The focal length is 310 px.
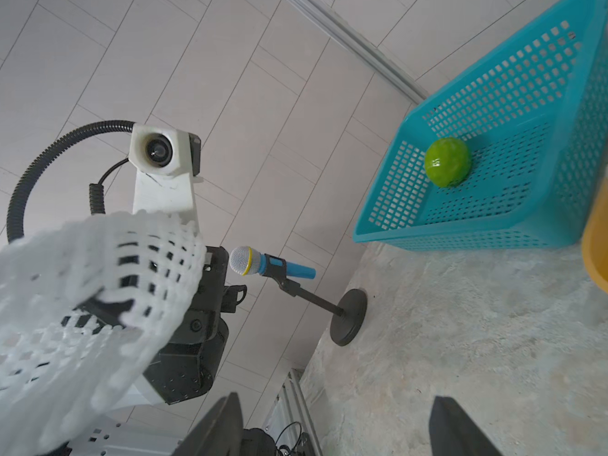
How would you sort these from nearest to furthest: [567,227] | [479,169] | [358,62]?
[567,227]
[479,169]
[358,62]

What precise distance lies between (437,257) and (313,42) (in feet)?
1.829

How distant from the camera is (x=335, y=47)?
2.449ft

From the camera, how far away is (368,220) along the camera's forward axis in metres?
0.556

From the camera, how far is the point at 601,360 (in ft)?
0.735

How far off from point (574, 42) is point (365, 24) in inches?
18.28

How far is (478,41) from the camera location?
0.555 meters

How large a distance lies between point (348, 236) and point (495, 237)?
1.591 feet

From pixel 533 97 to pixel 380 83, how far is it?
1.423 ft

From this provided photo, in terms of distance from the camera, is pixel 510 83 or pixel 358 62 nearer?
pixel 510 83

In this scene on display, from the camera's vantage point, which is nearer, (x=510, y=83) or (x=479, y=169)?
(x=510, y=83)

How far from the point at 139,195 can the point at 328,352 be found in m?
0.528

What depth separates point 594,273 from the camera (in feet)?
0.650

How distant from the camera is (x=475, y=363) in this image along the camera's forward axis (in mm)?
328

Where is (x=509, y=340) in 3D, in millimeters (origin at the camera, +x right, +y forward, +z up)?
(218, 304, -111)

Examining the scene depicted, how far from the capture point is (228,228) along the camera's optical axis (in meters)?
0.752

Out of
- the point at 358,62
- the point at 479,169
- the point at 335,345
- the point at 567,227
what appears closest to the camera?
the point at 567,227

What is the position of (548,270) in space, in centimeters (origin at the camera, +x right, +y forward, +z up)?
(25.6, 29.6, -4.2)

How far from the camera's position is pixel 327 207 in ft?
2.563

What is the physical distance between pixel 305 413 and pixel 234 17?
80.5 centimetres

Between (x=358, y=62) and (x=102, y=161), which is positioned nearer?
(x=102, y=161)

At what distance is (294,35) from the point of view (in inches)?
28.78

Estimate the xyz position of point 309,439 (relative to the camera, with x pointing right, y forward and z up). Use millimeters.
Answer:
(13, 565, -363)
